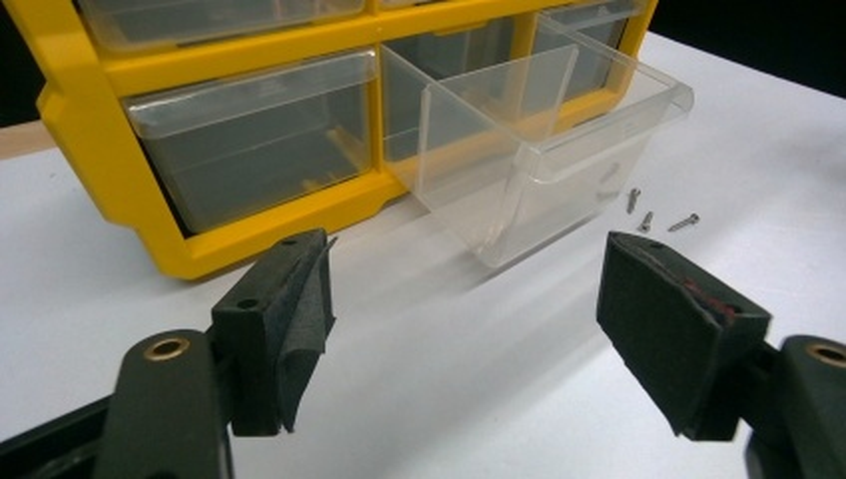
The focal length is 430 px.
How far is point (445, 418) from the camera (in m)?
0.19
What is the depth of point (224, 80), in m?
0.19
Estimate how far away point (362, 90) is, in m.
0.24
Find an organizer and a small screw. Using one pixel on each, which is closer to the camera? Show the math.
Organizer: at (244, 132), depth ≈ 21.5 cm
Small screw: at (691, 220), depth ≈ 29.9 cm
Comparison: 21.5 < 29.9
Closer: organizer
